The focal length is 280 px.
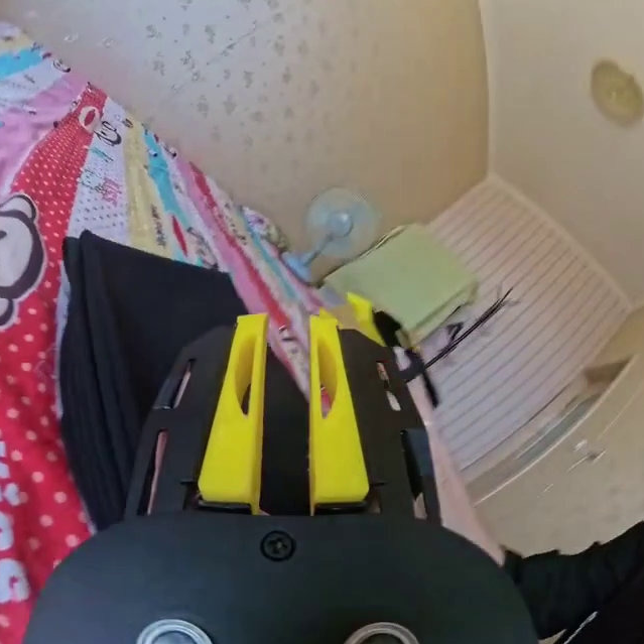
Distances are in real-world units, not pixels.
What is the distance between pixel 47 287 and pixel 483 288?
9.270 feet

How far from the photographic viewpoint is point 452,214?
2583 mm

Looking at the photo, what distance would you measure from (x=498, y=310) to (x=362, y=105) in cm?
200.7

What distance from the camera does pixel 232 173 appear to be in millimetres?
1332

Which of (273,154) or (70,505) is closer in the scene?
(70,505)

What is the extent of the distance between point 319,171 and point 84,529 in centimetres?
182.4

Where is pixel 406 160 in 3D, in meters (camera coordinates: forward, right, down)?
(1.833, 0.631, -1.153)

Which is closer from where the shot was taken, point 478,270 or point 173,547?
point 173,547

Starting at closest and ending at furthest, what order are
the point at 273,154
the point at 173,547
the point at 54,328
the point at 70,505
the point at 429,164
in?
1. the point at 173,547
2. the point at 70,505
3. the point at 54,328
4. the point at 273,154
5. the point at 429,164

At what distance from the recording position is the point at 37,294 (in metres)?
0.198

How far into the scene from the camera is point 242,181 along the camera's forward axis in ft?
4.582

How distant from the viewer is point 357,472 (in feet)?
0.222

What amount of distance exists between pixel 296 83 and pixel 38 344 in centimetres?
151.0

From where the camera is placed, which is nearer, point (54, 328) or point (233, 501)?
point (233, 501)

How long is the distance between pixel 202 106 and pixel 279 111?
0.390 metres

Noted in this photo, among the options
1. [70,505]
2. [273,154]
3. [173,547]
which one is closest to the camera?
[173,547]

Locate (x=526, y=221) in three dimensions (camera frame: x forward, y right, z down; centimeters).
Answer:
(228.2, 200.1, -96.3)

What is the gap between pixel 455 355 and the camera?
2.406 m

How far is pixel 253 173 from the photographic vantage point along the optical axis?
4.574 ft

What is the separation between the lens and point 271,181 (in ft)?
4.895

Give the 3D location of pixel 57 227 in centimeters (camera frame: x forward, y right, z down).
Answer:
(26.6, -35.2, -13.2)

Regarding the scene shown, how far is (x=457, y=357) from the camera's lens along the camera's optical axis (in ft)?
7.870

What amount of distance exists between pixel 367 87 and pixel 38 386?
1.816 m
